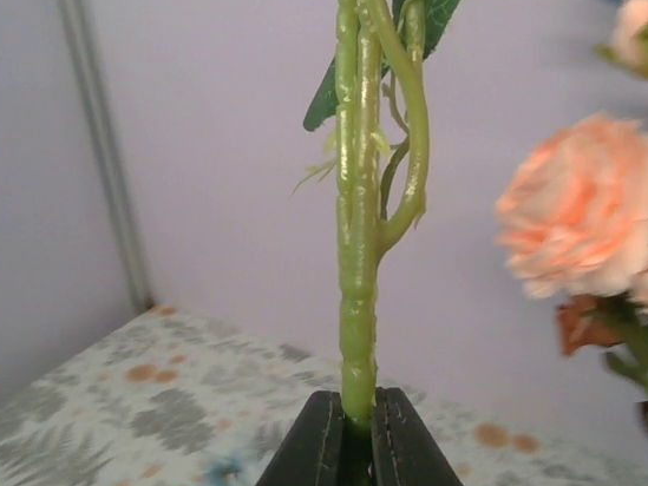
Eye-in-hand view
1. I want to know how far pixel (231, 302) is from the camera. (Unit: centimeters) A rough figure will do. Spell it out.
eighty-three centimetres
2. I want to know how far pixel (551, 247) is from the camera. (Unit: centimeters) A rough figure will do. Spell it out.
eighteen centimetres
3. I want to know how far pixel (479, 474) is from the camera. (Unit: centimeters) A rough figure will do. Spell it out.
fifty-six centimetres
